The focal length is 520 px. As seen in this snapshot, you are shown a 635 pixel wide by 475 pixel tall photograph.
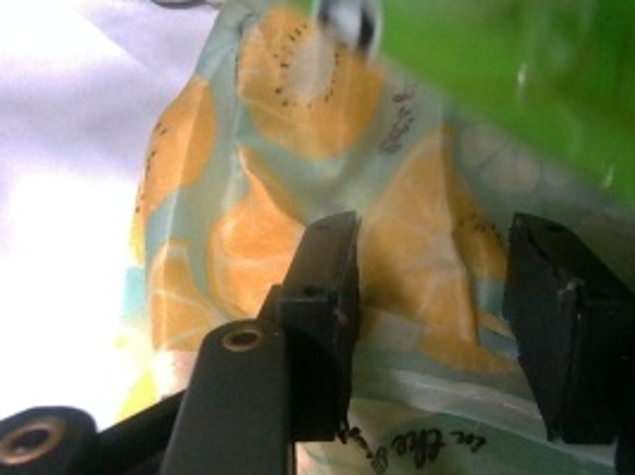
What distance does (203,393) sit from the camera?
0.204ft

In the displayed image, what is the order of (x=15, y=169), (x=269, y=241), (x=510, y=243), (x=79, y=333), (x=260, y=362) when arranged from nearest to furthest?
(x=260, y=362), (x=510, y=243), (x=269, y=241), (x=79, y=333), (x=15, y=169)

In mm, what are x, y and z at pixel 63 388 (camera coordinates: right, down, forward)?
(-58, 35, 127)

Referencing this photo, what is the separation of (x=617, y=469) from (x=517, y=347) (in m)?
0.023

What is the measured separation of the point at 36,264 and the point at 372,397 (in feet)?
0.359

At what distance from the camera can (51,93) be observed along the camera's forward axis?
0.634 feet

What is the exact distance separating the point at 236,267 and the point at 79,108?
109 millimetres

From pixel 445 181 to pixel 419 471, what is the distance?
0.193 feet

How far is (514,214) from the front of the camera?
89 millimetres

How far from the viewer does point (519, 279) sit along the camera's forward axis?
0.273ft

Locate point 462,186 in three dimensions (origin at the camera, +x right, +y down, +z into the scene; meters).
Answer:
(0.031, -0.011, 0.106)

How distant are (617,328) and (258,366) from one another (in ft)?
0.156

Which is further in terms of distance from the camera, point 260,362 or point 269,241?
point 269,241

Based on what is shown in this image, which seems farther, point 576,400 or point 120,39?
point 120,39

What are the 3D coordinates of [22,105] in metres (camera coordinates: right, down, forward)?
(-0.102, -0.046, 0.193)

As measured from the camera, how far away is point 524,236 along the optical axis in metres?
0.083

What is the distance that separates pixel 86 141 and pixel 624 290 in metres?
0.162

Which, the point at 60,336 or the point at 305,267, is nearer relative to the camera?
the point at 305,267

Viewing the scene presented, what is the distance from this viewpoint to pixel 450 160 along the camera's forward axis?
0.365 ft

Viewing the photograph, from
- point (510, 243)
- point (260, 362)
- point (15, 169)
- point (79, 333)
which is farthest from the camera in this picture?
point (15, 169)

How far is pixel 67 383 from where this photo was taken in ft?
0.415

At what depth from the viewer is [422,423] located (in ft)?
0.315

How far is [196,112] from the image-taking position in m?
0.118
